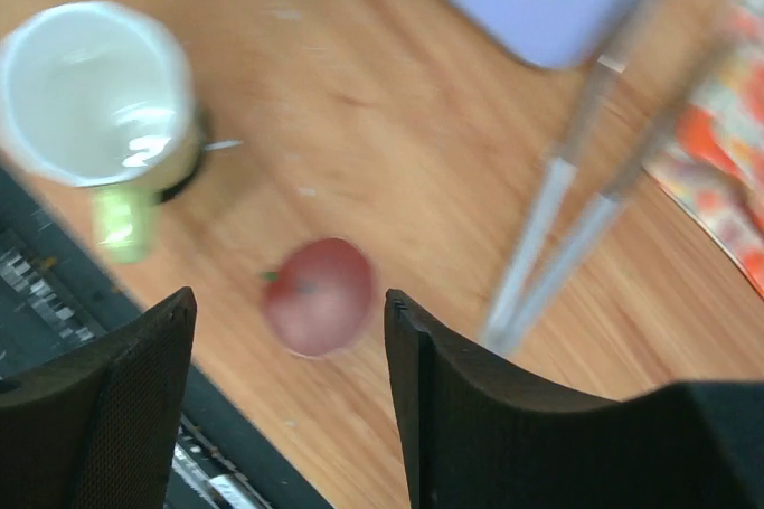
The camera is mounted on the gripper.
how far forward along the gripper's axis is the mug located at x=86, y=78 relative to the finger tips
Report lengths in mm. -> About 138 mm
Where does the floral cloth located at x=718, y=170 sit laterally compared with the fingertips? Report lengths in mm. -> 301 mm to the right
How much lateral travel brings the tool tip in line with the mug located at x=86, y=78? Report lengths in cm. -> 10.9 cm to the left
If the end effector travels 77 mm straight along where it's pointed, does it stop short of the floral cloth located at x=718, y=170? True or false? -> True
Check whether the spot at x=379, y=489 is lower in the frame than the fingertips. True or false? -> True
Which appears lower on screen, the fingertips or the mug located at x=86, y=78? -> The fingertips
